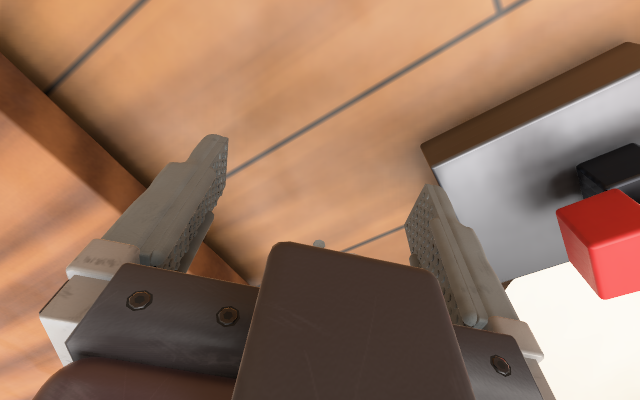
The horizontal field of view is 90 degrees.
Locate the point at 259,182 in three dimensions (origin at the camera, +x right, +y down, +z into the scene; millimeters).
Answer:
(-38, -11, 199)

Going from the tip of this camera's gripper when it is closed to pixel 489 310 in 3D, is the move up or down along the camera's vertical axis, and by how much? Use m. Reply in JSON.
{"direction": "down", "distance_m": 0.041}

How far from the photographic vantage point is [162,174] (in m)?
0.112

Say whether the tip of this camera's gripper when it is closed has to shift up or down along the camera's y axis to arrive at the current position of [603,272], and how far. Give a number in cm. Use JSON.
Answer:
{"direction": "down", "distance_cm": 3.6}

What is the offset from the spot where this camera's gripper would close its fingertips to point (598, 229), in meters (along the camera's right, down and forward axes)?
(0.105, 0.019, -0.037)

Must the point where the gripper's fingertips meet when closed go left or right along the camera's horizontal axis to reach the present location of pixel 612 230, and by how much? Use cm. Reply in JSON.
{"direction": "right", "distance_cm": 10.7}

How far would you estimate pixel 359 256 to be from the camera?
5.7 centimetres

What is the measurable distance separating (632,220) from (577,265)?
34mm

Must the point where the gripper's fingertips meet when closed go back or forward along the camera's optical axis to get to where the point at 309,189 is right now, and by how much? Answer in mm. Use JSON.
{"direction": "forward", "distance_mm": 42}

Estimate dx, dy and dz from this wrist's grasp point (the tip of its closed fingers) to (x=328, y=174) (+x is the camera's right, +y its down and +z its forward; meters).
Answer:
(0.004, -0.008, 0.035)

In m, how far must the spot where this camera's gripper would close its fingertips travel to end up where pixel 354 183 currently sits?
0.042

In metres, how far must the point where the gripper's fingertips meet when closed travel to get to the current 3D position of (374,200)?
0.055

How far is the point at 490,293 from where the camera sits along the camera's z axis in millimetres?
102

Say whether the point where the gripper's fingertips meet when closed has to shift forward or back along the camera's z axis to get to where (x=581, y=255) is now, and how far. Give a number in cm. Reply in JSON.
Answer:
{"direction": "back", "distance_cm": 2.7}

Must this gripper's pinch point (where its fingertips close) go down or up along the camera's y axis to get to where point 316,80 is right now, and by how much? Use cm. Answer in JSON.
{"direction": "up", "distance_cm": 5.3}

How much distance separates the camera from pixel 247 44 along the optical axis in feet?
0.507

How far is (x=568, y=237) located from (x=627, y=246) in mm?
21

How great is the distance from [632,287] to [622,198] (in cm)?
3.7

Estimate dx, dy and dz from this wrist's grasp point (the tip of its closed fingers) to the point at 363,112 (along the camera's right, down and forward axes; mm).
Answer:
(22, -39, 12)

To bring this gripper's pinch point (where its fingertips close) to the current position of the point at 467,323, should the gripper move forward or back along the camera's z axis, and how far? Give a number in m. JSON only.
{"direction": "back", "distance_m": 0.062}
